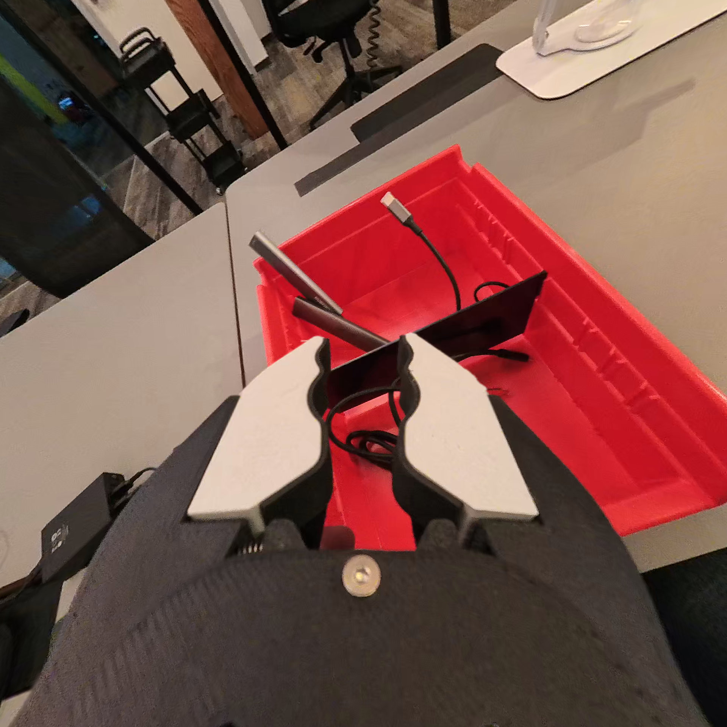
Of the surface at (719, 155) and the surface at (35, 55), the camera is closer to the surface at (719, 155).
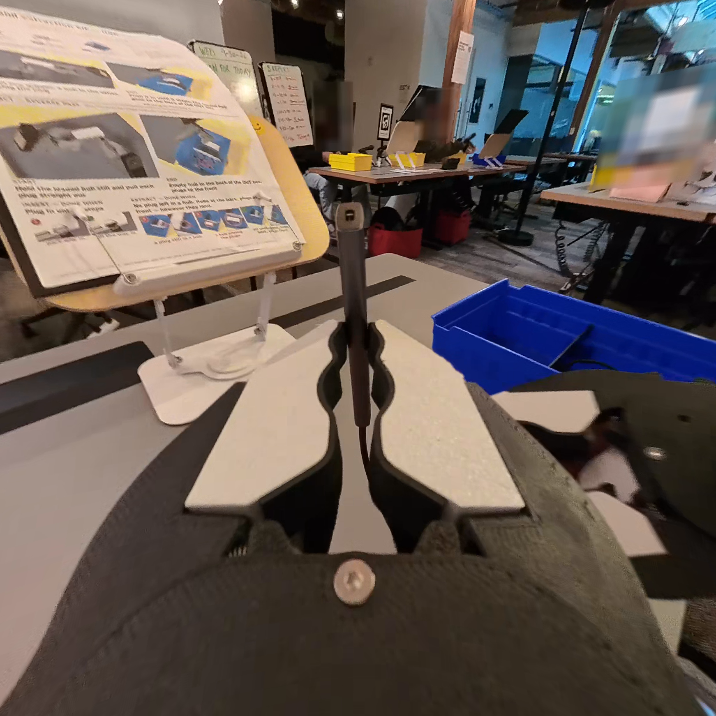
Of the surface at (70, 252) and the surface at (29, 654), the camera is closer to the surface at (29, 654).
